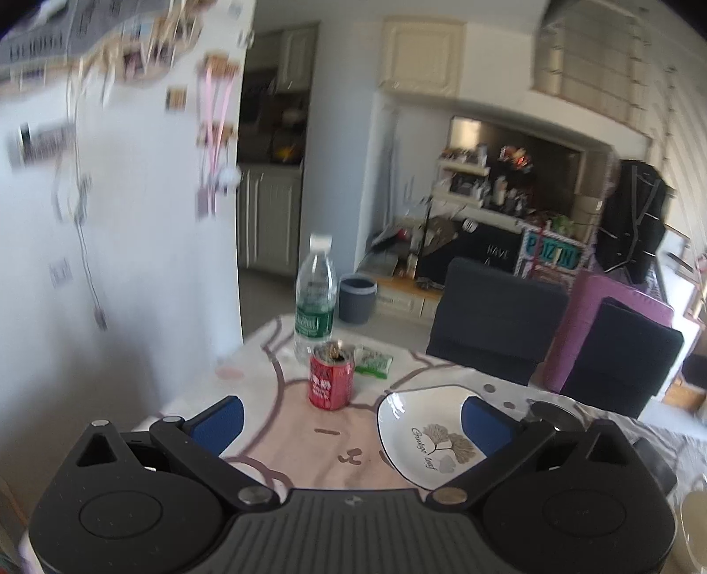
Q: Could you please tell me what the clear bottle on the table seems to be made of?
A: Clear plastic
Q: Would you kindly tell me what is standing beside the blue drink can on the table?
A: The drink can is actually red, and a bottle and a small green packet are near it.
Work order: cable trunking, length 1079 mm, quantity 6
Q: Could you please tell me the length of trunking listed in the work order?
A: 1079 mm
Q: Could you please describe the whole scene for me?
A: A black two-jawed gripper faces a dining table with a patterned cover, holding a bottle, a drink can, a small green packet and some dishes. Dark chairs and a purplish-pink one stand by the table. Behind them are a cluttered counter, pale cabinets and a white wall with hanging decorations.
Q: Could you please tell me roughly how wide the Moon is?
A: The Moon is about 3,474 kilometres in diameter.
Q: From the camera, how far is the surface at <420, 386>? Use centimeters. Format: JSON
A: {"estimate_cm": 56.6}
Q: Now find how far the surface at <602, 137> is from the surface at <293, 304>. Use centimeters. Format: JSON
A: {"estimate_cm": 227.5}
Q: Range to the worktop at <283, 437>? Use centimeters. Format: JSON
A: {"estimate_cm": 43.7}
